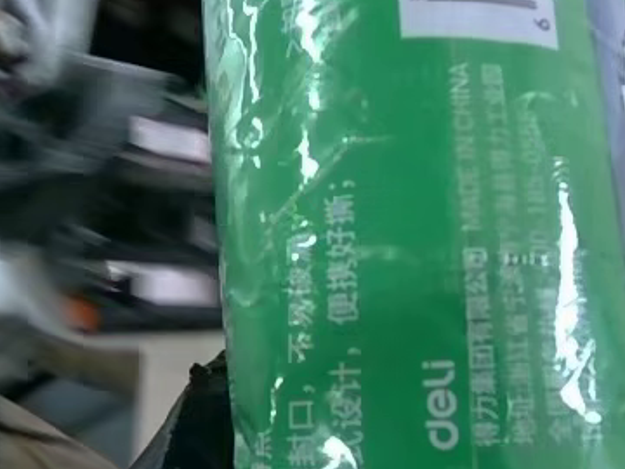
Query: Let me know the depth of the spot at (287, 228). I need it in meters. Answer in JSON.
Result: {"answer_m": 0.061}
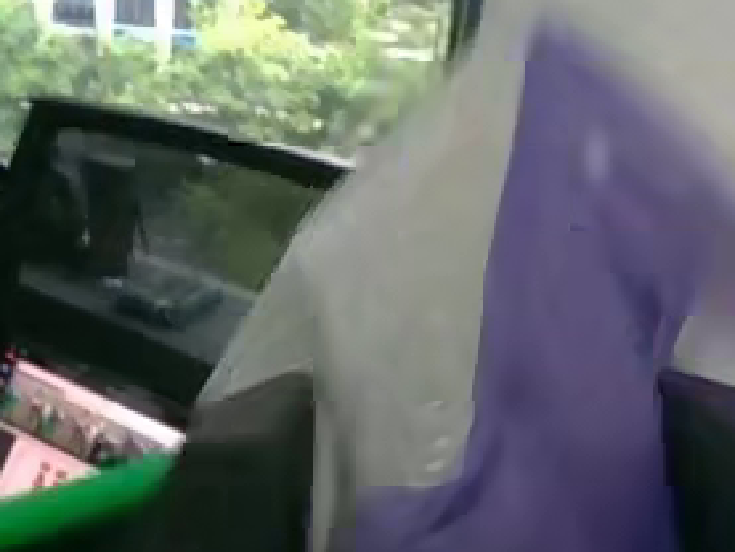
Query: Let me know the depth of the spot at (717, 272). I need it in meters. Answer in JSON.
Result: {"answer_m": 0.102}
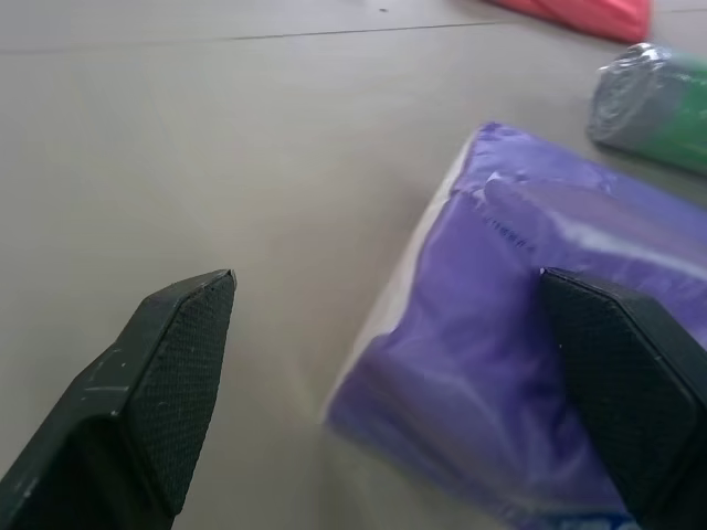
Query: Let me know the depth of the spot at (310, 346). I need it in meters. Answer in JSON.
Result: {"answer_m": 0.126}
